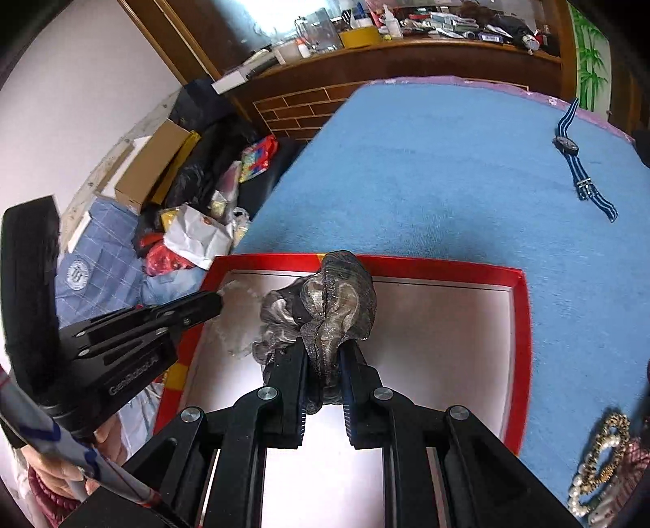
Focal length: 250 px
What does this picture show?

A black gripper holds a shiny grey scrunchie over a red-bordered white tray on a blue surface, with a watch and beaded jewellery nearby and a pile of bags and boxes in the background.

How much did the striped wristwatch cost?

The photo can't show that.

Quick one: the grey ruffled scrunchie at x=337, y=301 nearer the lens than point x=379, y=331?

yes

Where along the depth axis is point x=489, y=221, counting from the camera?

It's about 0.182 m away.

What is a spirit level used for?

Checking if a surface is level

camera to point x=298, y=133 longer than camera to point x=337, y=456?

yes

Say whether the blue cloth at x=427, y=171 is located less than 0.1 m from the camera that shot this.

no

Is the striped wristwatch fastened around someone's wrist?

No, it is lying on the blue surface.

